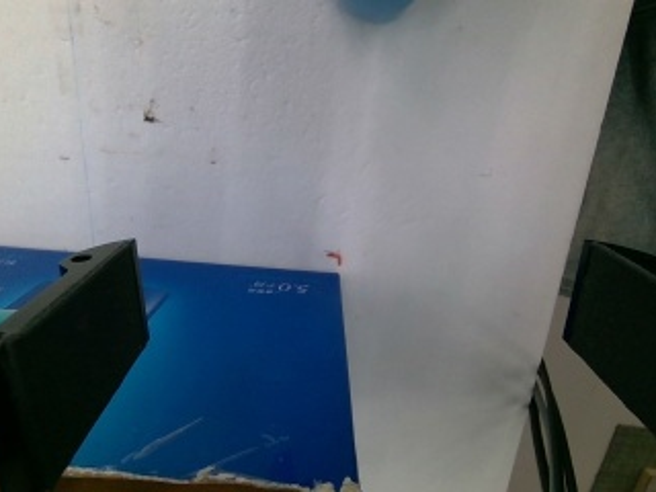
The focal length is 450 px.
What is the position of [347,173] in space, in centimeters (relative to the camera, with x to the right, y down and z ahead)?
(1.1, -4.3, 26.2)

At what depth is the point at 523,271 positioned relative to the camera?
0.285 meters

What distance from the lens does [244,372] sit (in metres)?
0.174

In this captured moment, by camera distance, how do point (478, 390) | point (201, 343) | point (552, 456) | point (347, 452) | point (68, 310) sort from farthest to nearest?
1. point (478, 390)
2. point (552, 456)
3. point (201, 343)
4. point (347, 452)
5. point (68, 310)

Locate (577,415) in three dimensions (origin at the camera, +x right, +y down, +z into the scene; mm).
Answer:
(603, 410, 1087)

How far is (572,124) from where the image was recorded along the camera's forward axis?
0.256 meters

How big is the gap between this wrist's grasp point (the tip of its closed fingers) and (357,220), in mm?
161

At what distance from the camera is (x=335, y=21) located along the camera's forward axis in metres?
0.237

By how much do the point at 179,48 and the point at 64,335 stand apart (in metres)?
0.213

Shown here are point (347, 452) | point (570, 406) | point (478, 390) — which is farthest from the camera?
point (570, 406)

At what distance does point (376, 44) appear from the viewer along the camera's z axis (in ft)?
0.790

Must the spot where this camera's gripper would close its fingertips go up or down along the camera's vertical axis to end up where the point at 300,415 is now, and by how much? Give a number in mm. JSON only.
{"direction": "down", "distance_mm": 57}

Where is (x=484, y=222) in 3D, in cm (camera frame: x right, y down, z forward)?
(9.5, -1.4, 27.4)

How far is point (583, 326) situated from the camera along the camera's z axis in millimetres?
95

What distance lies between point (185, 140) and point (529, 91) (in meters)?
0.197

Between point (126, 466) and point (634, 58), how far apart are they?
41.1 centimetres

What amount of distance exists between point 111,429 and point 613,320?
0.140 m

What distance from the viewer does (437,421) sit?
1.048 ft

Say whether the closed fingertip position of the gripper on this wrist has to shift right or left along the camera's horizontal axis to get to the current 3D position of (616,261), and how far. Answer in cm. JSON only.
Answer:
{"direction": "right", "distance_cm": 4.8}

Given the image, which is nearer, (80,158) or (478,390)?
(80,158)

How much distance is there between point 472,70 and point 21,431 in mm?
254

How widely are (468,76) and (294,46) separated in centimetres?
9.7

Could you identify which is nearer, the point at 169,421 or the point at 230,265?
the point at 169,421

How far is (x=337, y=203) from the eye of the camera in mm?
268

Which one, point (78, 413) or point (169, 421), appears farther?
point (169, 421)

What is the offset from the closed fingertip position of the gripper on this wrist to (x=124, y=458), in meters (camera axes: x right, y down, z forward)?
(-0.067, 0.060, 0.016)

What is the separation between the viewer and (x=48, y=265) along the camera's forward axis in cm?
24.9
